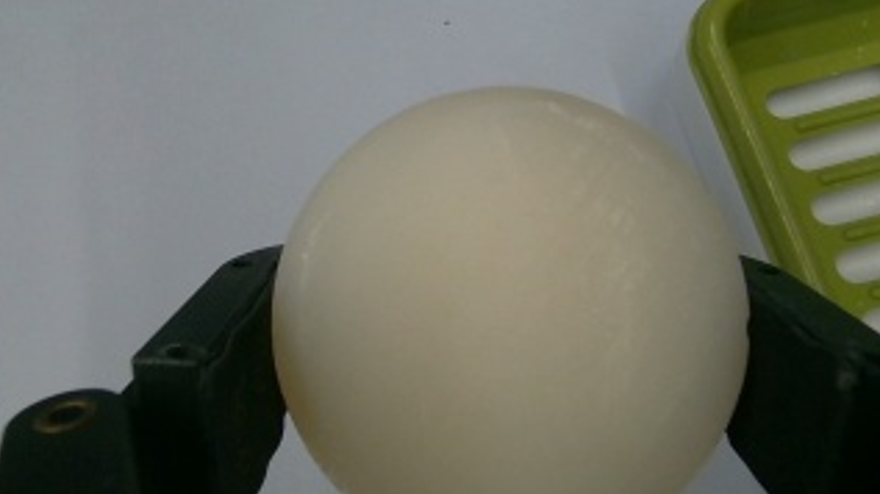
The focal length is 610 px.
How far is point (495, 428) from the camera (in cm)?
7.2
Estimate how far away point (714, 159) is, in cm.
17.6
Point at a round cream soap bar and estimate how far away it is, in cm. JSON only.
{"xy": [512, 301], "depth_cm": 7.1}
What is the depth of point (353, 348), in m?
0.075
